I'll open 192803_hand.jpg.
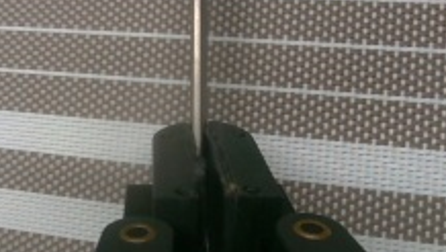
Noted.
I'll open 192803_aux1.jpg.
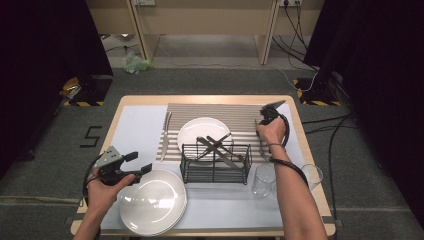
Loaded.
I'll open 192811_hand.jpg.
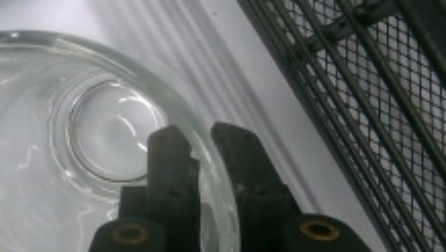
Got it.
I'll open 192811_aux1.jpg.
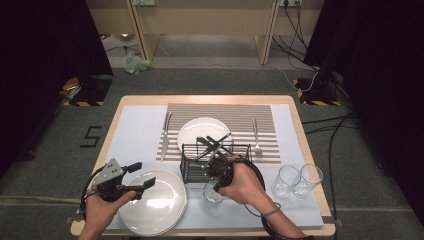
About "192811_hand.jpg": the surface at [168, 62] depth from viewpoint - 176 millimeters
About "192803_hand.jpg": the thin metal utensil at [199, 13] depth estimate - 95 millimeters
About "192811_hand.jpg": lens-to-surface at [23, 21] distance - 171 millimeters
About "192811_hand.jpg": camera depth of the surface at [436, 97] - 181 millimeters
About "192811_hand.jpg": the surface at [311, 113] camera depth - 150 millimeters
